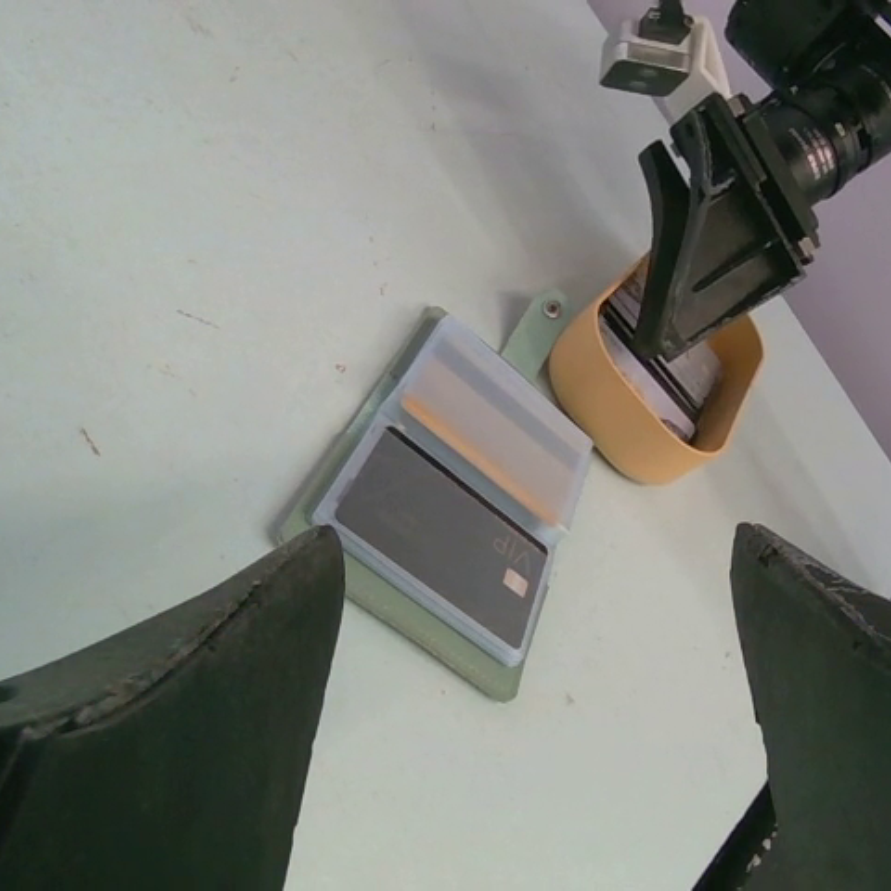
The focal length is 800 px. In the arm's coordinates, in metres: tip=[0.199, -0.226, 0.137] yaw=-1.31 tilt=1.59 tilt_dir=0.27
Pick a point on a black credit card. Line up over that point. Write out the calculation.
Black credit card: at (416, 515)
Where the gripper would land: (240, 743)
Gap right in the image ≈ 0.040 m
Gap up in the image ≈ 0.091 m
Image right, in the arm's axes = (cos(yaw), sin(yaw)) = (cos(-1.31), sin(-1.31)) = (0.258, -0.966)
Image up, in the arm's axes = (-sin(yaw), cos(yaw)) = (0.966, 0.258)
Move = gap right · image right + gap up · image up = 0.040 · (0.258, -0.966) + 0.091 · (0.966, 0.258) = (0.098, -0.015) m
New position = tip + move = (0.199, -0.226) + (0.098, -0.015) = (0.297, -0.241) m
Distance to move = √(0.098² + (-0.015)²) = 0.099 m
Lined up already (within 0.02 m)? 0.099 ≥ 0.02, so no
